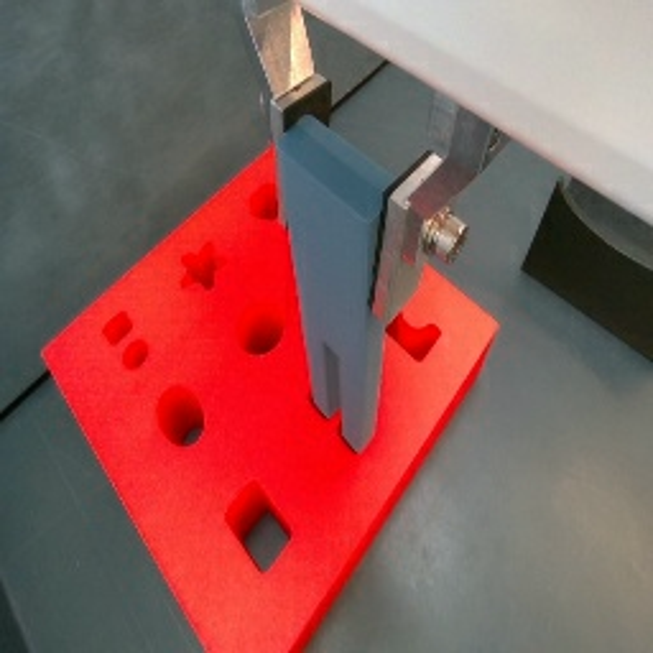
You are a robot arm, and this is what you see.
estimated depth of the point at 322,457 = 9.4 inches
camera-to-point at 534,605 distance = 9.6 inches
the point at 248,133 camera range = 16.2 inches
